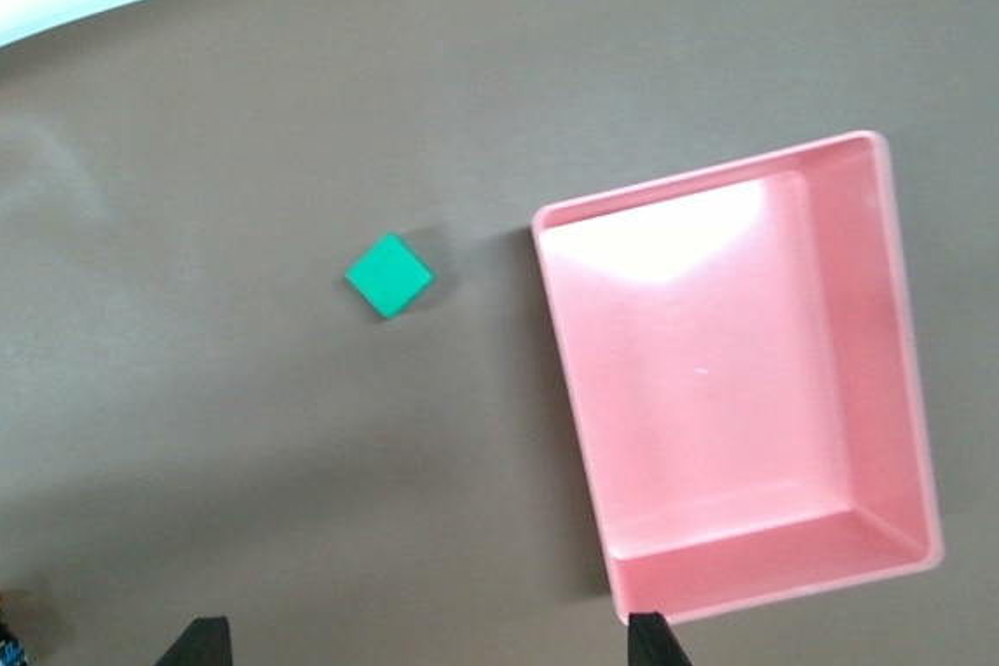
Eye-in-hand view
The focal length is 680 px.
To grasp the green cube, what opening width is needed, in centimetres? Digits only. -> 5
Find the distance between the green cube and the camera. Use centimetres. Digits only. -> 52
